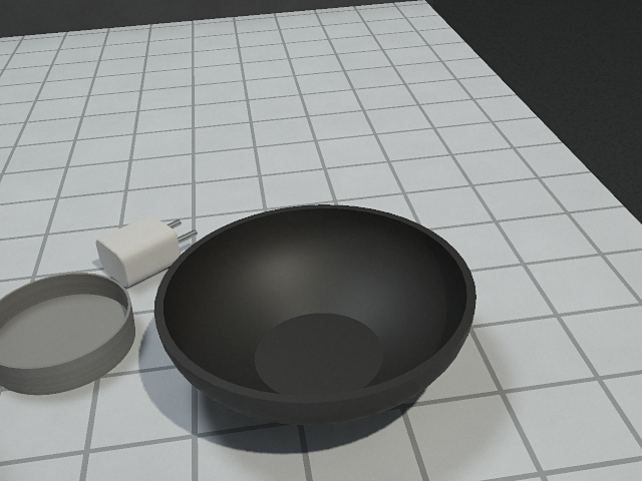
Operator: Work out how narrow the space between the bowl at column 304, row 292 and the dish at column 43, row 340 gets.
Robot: roughly 3.2 cm
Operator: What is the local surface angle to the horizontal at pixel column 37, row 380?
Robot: roughly 87°
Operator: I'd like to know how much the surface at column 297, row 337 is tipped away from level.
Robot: roughly 0°
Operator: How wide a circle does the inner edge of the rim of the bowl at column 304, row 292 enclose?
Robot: roughly 15.5 cm
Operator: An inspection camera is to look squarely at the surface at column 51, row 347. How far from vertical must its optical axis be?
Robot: roughly 0°
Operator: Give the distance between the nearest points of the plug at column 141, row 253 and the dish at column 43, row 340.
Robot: roughly 1.3 cm
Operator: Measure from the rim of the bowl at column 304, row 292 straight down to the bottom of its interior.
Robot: roughly 4.7 cm
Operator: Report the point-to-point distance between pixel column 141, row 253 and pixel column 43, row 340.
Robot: roughly 7.8 cm
